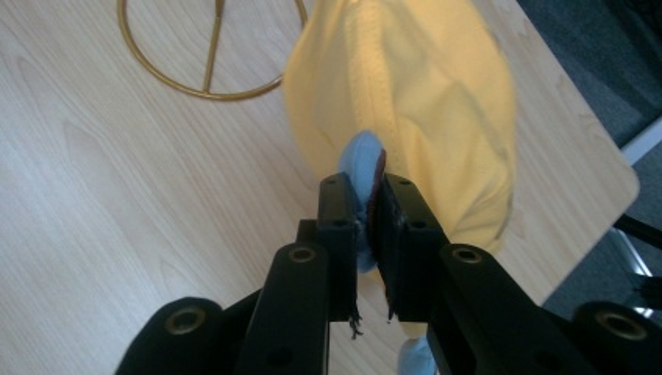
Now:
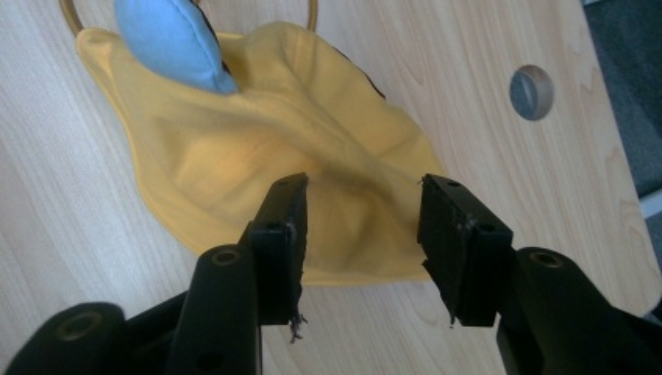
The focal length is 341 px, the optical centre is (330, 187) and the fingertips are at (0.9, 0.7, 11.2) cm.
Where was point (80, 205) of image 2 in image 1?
[164, 185]
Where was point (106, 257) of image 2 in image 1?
[189, 220]
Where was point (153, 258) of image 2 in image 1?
[224, 216]
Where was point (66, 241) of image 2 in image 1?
[157, 213]
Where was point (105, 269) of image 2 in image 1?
[190, 231]
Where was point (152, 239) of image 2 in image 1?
[221, 202]
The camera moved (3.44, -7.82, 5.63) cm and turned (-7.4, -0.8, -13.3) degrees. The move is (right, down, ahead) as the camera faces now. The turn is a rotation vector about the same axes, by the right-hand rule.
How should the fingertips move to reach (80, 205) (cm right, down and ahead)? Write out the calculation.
Match in image 1: (164, 185)
Lens distortion: small
Without the rotation = (164, 185) rotated by (7.4, 0.8, 13.3) degrees = (177, 103)
Disparity in y = 103 - 205 = -102 px
Pixels from centre = 103 - 187 = -84 px
Depth = (focal length · move down - pixels from centre · move ahead) / disparity = (341 · (-7.82) - (-84) · 5.63) / (-102) = (-2666.62 - (-472.92)) / (-102) = -2193.7 / (-102) = 21.5 cm
Right of the camera ≈ -15.9 cm
Down from the camera ≈ 1.2 cm
Offset = (right, down, depth) - fingertips = (-15.9, 1.2, 21.5) - (0.9, 0.7, 11.2) = (-16.8, 0.5, 10.3) cm
Between the fingers? no
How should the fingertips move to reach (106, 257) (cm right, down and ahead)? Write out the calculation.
Match in image 1: (189, 220)
Lens distortion: small
Without the rotation = (189, 220) rotated by (7.4, 0.8, 13.3) degrees = (196, 144)
Disparity in y = 144 - 257 = -113 px
Pixels from centre = 144 - 187 = -43 px
Depth = (focal length · move down - pixels from centre · move ahead) / disparity = (341 · (-7.82) - (-43) · 5.63) / (-113) = (-2666.62 - (-242.09)) / (-113) = -2424.53 / (-113) = 21.5 cm
Right of the camera ≈ -14.3 cm
Down from the camera ≈ 4.5 cm
Offset = (right, down, depth) - fingertips = (-14.3, 4.5, 21.5) - (0.9, 0.7, 11.2) = (-15.2, 3.8, 10.3) cm
Between the fingers? no
